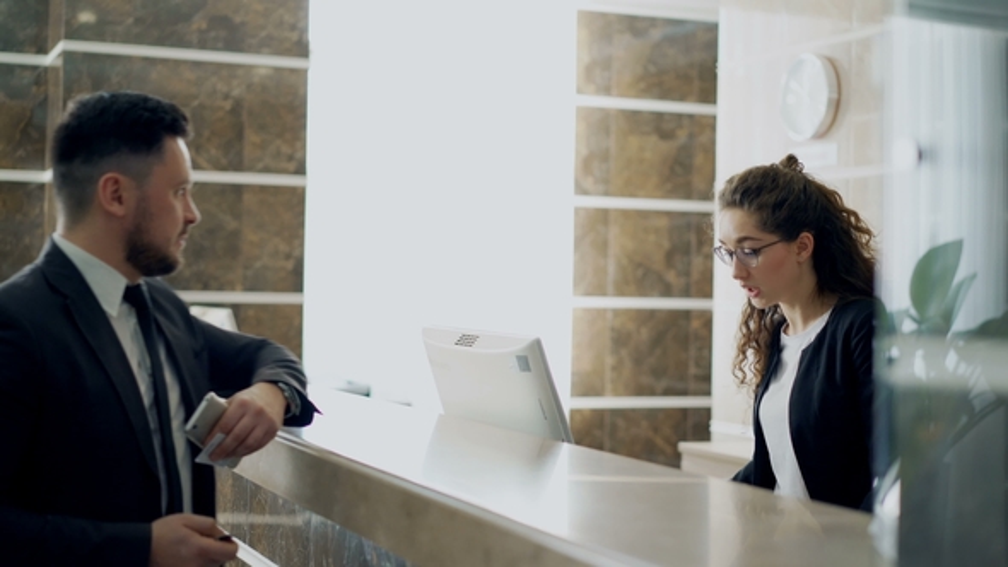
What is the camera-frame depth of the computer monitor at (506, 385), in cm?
271.8
